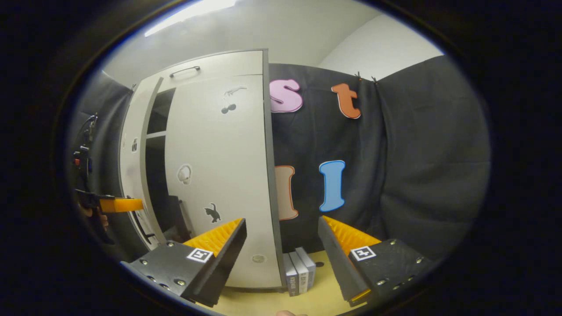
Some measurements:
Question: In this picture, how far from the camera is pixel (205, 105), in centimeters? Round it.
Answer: Its depth is about 29 centimeters.

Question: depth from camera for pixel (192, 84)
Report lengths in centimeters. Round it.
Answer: Approximately 29 centimeters.

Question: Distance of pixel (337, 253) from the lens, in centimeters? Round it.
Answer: The camera is 8 centimeters from pixel (337, 253).

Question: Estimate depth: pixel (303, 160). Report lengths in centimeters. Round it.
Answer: About 69 centimeters.

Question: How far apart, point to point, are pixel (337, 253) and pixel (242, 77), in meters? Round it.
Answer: About 0.44 meters, straight-line.

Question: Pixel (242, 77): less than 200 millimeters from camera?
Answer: no

